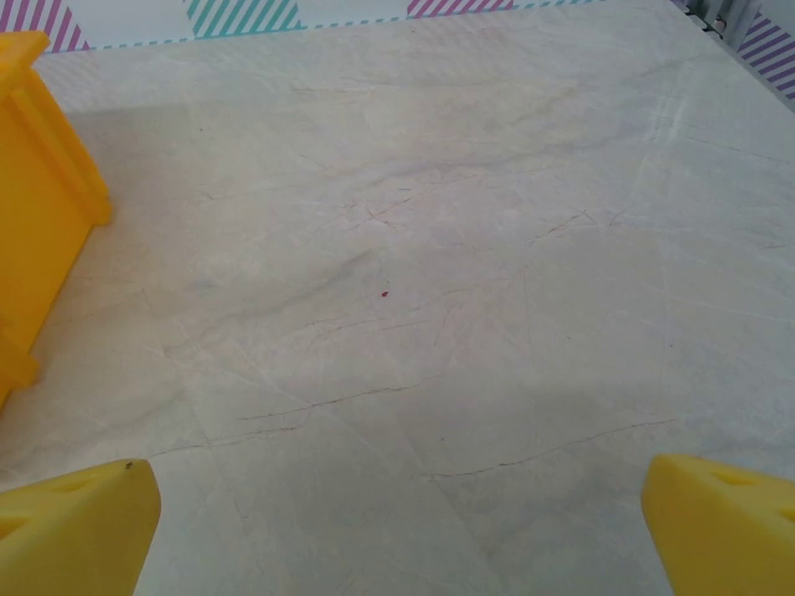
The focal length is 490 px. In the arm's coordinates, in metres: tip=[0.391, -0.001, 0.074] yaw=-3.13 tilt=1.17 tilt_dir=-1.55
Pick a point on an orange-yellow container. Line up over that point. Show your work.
Orange-yellow container: pixel (37, 199)
Spot straight below the gripper: (408, 562)
Gap right in the image ≈ -0.142 m
Gap up in the image ≈ 0.123 m
Image right, in the arm's axes = (cos(yaw), sin(yaw)) = (cos(-3.13), sin(-3.13)) = (-1.000, -0.012)
Image up, in the arm's axes = (-sin(yaw), cos(yaw)) = (0.012, -1.000)
Move = gap right · image right + gap up · image up = -0.142 · (-1.000, -0.012) + 0.123 · (0.012, -1.000) = (0.143, -0.121) m
Goal = tip + move = (0.391, -0.001) + (0.143, -0.121) = (0.534, -0.122) m
Length of the move = √(0.143² + (-0.121)²) = 0.187 m
Lined up to begin with (within 0.02 m)? 0.187 ≥ 0.02, so no
